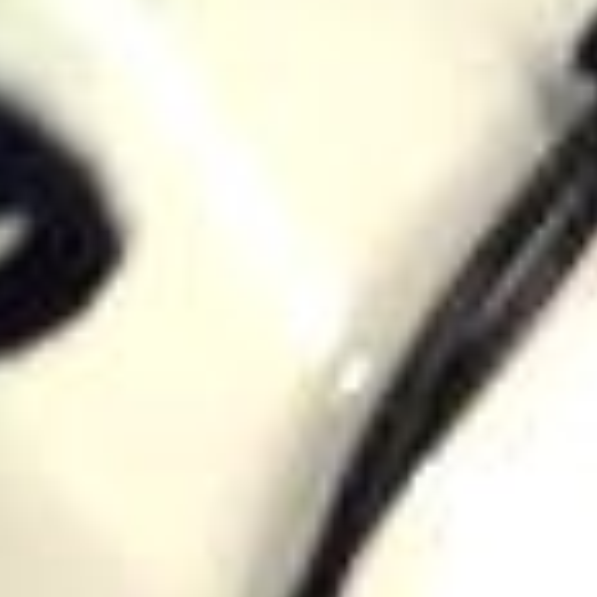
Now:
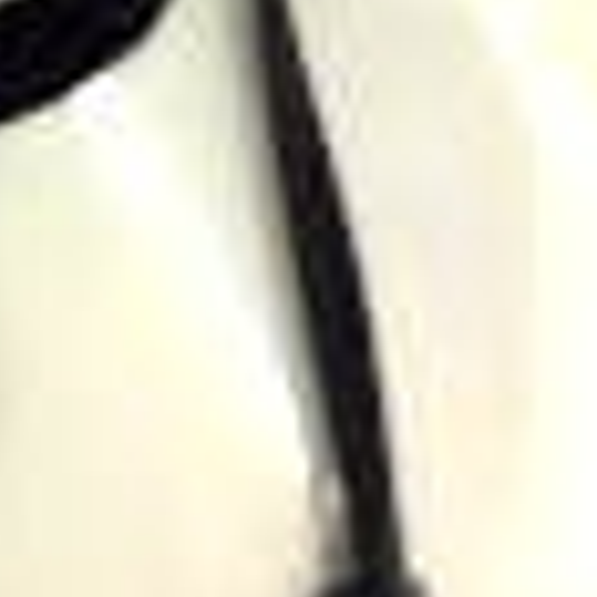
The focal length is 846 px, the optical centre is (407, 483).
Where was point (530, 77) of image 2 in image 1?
out of view
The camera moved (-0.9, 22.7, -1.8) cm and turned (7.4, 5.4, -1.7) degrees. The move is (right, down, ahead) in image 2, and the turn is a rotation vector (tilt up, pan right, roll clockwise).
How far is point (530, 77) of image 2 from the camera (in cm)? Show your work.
Match in image 1: out of view, so can't triangulate
Estimated depth ≈ 14.4 cm
